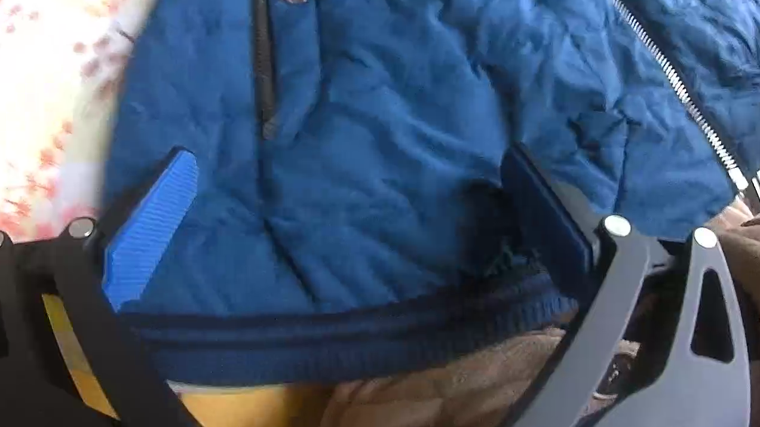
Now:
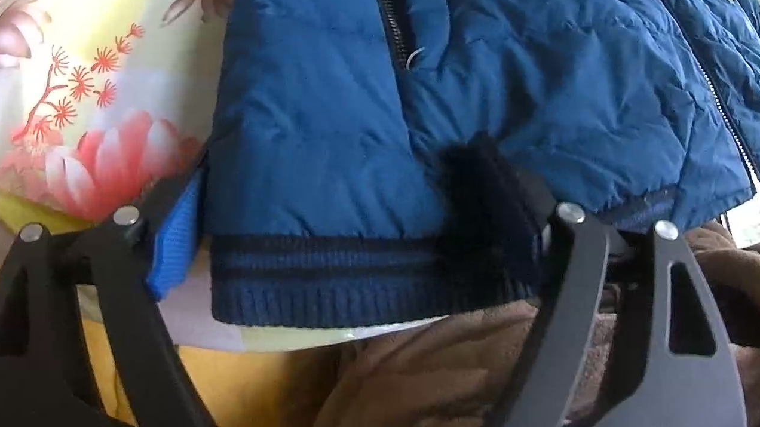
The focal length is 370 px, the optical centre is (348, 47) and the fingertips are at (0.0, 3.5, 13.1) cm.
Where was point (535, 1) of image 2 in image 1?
[416, 35]
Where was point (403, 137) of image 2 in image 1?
[254, 216]
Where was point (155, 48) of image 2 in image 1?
[83, 143]
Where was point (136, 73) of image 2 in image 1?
[70, 168]
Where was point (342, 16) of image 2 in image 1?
[208, 100]
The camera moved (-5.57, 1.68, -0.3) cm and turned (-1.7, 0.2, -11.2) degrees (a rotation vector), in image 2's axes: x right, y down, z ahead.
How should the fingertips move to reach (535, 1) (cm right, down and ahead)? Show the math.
Match in image 1: (416, 35)
Lens distortion: too large to triangulate
Depth ~ 15.1 cm
Right of the camera ~ 8.4 cm
Down from the camera ~ -2.1 cm
Offset = (right, down, depth) - fingertips = (8.4, -2.1, 15.1) - (0.0, 3.5, 13.1) = (8.4, -5.6, 2.0) cm
Between the fingers? no
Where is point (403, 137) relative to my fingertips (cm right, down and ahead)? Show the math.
Match in image 1: (254, 216)
Lens distortion: too large to triangulate
Depth ~ 10.8 cm
Right of the camera = (x - centre x) * depth / focal length = (403 - 348) * 10.8 / 370 = 1.6 cm
Down from the camera = (y - centre y) * depth / focal length = (137 - 47) * 10.8 / 370 = 2.6 cm
Offset = (right, down, depth) - fingertips = (1.6, 2.6, 10.8) - (0.0, 3.5, 13.1) = (1.6, -0.9, -2.3) cm
Between the fingers? maybe
